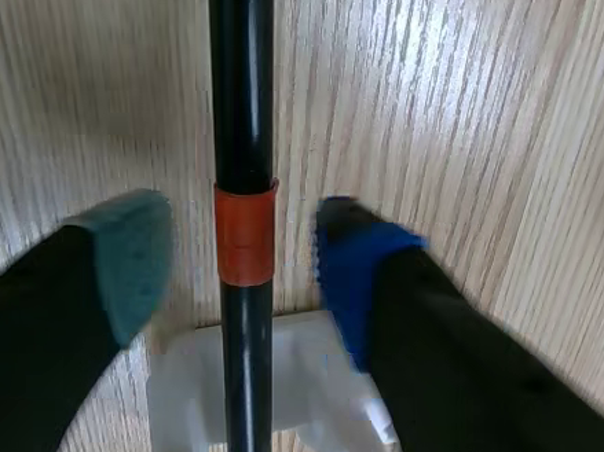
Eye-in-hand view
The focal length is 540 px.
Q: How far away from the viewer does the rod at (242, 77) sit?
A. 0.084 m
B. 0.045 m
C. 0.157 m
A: A.
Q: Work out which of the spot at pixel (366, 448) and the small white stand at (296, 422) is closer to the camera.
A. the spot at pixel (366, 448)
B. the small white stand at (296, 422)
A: A.
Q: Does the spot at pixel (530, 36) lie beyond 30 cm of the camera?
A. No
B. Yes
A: A.
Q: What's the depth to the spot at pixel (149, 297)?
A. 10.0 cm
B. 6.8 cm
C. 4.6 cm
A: A.
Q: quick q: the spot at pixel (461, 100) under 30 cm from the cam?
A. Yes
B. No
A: A.
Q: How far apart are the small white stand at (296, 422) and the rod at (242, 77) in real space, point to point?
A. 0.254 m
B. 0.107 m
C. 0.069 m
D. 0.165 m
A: B.
